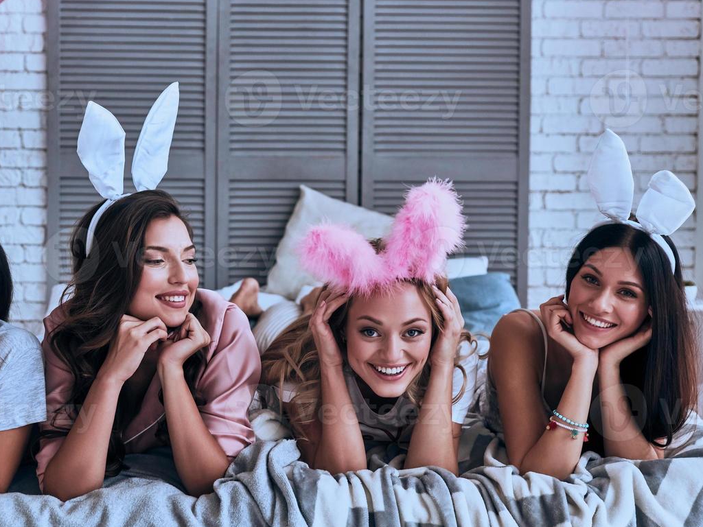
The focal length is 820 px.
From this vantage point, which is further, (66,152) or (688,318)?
(66,152)

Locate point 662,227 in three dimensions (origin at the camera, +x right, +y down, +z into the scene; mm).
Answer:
(600, -69, 1628)

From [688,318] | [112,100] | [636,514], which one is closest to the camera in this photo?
[636,514]

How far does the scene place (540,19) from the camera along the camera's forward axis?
3671 millimetres

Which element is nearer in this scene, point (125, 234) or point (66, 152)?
point (125, 234)

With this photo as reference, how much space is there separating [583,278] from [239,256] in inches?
85.6

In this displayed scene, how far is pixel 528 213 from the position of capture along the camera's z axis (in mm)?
3687

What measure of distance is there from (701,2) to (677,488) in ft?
9.65

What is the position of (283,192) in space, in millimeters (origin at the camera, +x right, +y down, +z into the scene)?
(-300, -311, 3586)

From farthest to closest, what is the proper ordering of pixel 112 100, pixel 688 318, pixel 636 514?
pixel 112 100
pixel 688 318
pixel 636 514

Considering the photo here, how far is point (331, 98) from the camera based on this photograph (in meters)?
3.59

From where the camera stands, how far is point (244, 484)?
1351 mm

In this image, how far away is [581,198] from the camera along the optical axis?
3.72 metres

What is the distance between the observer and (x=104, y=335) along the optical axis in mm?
1486

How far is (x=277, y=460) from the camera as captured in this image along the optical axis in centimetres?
140

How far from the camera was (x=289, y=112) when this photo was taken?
3572 millimetres

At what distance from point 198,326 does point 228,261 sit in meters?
2.06

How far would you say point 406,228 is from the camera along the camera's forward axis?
1462mm

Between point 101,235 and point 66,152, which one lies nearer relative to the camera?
point 101,235

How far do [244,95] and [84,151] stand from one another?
6.80 ft

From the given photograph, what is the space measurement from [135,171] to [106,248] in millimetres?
179

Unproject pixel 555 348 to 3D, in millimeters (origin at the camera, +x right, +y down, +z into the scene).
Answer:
(411, 172, 1686)

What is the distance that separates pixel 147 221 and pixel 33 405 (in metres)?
0.38
